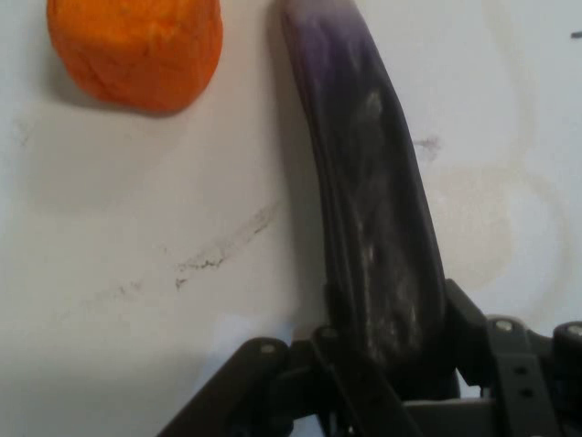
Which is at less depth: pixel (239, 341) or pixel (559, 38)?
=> Pixel (239, 341)
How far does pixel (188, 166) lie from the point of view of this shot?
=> Roughly 0.217 m
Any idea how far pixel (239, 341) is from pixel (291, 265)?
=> Roughly 0.035 m
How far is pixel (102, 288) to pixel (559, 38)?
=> Roughly 0.216 m
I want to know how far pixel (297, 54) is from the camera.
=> Roughly 0.195 m
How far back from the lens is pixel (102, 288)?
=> Roughly 0.207 m
